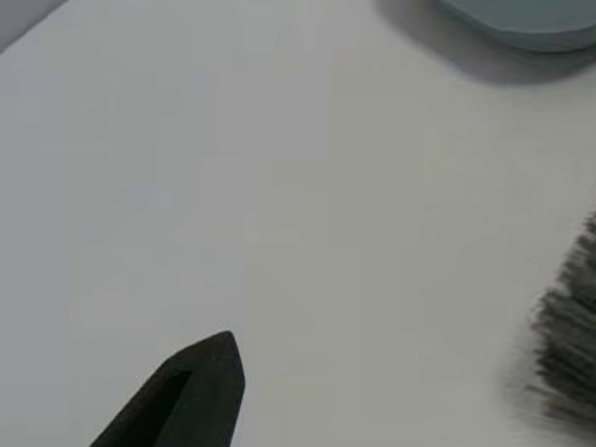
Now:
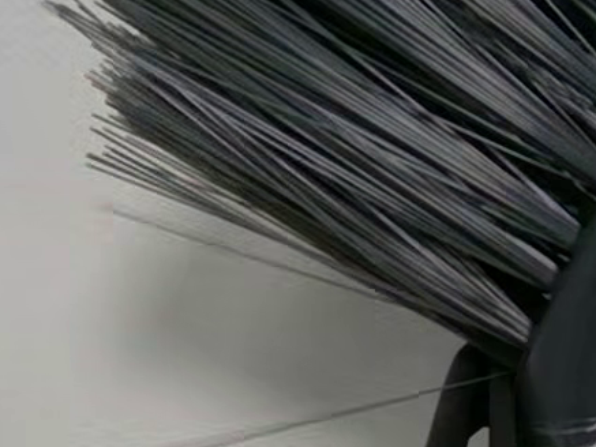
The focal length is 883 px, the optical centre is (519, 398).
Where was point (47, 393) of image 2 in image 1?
[366, 388]
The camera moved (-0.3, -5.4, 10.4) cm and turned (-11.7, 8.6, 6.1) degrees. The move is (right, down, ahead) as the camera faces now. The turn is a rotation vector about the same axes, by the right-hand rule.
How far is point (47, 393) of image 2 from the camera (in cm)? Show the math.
Match in image 1: (366, 388)
Lens distortion: small
Corrected for the turn = (366, 388) rotated by (11.7, -8.6, -6.1) degrees = (209, 226)
Disparity in y = 226 - 393 = -167 px
Pixels from centre = 226 - 398 = -172 px
Depth = (focal length · move down - pixels from centre · move ahead) / disparity = (883 · (-5.4) - (-172) · 10.4) / (-167) = (-4768.2 - (-1788.8)) / (-167) = -2979.4 / (-167) = 17.8 cm
